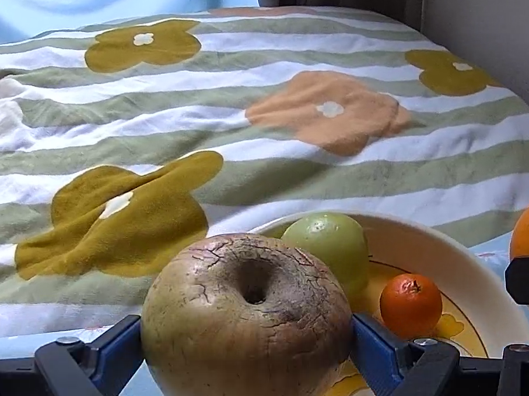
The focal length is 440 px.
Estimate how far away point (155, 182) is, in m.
0.583
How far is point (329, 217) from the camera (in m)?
0.242
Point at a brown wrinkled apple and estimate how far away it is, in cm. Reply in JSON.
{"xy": [245, 332], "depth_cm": 11.7}
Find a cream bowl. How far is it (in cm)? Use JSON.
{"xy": [476, 268], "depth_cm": 24.0}
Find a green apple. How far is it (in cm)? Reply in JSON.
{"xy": [333, 242], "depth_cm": 23.0}
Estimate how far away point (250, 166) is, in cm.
60.7
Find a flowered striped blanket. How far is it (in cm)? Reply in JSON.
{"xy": [137, 134], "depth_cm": 70.1}
